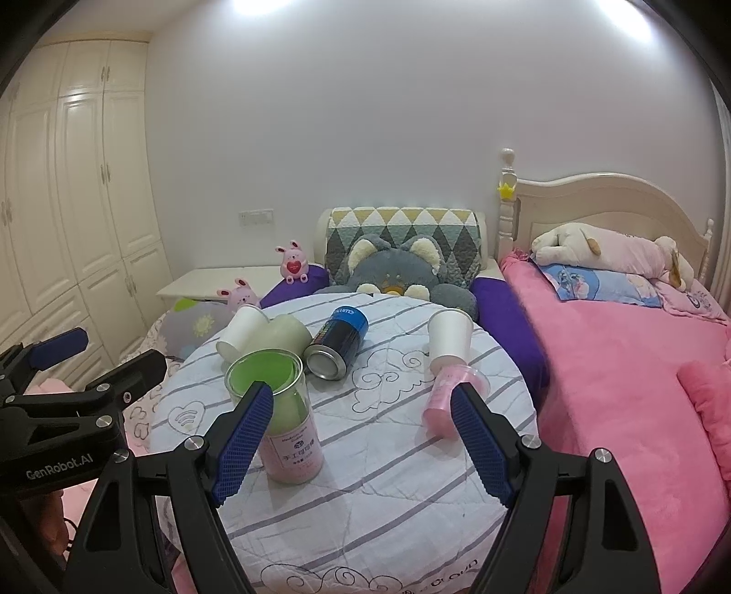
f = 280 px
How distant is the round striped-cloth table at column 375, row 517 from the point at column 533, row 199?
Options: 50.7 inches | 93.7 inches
50.7 inches
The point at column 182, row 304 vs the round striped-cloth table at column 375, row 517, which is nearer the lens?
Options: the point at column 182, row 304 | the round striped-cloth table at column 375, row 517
the round striped-cloth table at column 375, row 517
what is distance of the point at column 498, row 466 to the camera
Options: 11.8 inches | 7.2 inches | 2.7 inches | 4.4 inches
2.7 inches
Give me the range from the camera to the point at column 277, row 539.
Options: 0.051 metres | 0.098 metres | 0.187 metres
0.187 metres
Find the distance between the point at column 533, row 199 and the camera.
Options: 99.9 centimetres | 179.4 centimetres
99.9 centimetres
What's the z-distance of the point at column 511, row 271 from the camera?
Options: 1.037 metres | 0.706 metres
1.037 metres
